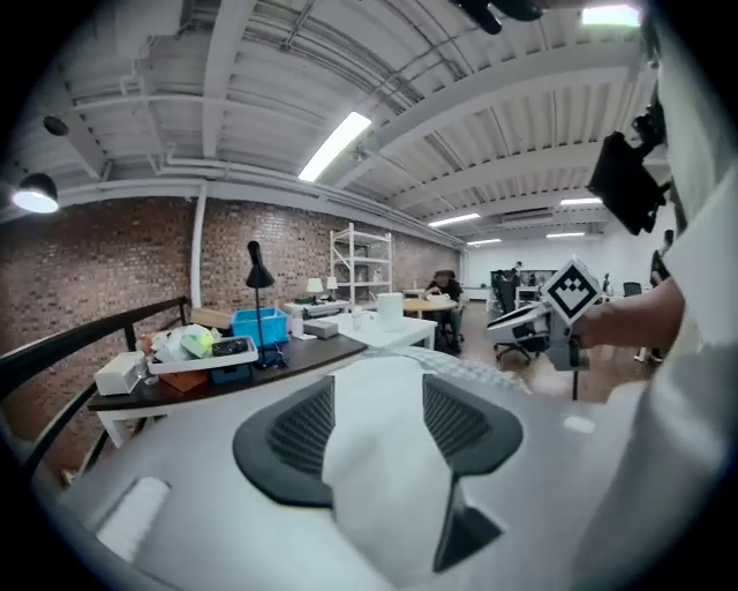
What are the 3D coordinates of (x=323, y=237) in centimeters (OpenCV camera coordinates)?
(-92.7, -97.7, 304.8)

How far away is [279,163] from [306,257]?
159.6 cm

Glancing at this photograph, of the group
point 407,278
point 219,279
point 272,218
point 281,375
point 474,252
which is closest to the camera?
point 281,375

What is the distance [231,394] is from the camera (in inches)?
16.96

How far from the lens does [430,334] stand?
3.871 ft

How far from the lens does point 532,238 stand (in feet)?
14.611

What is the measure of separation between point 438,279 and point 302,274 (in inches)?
87.20

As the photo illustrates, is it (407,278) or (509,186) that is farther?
(407,278)

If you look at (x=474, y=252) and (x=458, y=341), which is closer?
(x=458, y=341)

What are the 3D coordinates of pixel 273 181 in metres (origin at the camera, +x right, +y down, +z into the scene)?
(-1.434, -1.556, 2.059)

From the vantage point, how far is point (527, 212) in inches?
143.03

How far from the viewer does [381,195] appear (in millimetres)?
3624

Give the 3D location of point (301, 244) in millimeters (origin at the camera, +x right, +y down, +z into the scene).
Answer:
(-1229, -788, 2778)

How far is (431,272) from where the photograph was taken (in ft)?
18.254

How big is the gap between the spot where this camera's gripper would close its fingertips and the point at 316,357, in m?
0.709

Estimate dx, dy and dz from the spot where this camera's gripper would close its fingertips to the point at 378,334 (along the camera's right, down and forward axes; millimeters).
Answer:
(19, 204, 903)

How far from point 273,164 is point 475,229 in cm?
583.0

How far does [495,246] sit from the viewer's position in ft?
17.686

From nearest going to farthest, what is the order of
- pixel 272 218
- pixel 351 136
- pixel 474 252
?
pixel 351 136
pixel 272 218
pixel 474 252

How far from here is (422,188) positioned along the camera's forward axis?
3160mm

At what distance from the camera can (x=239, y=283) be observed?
2130 mm

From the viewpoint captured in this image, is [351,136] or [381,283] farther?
[381,283]

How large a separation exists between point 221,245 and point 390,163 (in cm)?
255.4

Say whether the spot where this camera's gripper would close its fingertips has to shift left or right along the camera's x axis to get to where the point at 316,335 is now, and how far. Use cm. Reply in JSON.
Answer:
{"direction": "left", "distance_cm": 34.6}

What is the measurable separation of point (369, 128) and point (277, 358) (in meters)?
2.563

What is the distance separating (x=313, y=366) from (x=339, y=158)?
282.9 centimetres

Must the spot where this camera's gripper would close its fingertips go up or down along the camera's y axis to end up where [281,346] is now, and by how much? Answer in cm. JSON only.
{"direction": "down", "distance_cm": 23.7}
